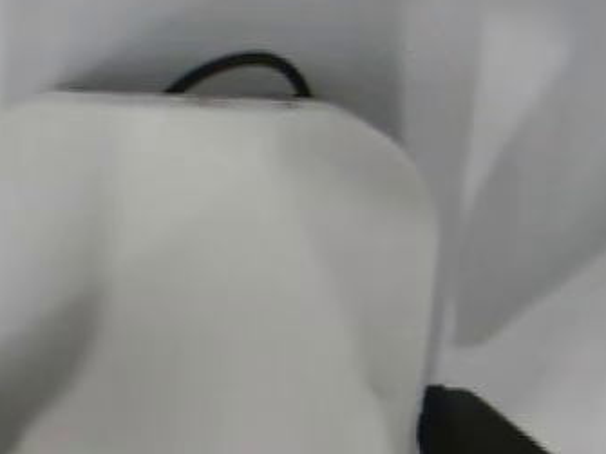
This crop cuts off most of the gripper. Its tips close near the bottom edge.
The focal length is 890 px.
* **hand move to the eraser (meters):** right: 0.001 / up: 0.012 / back: 0.006
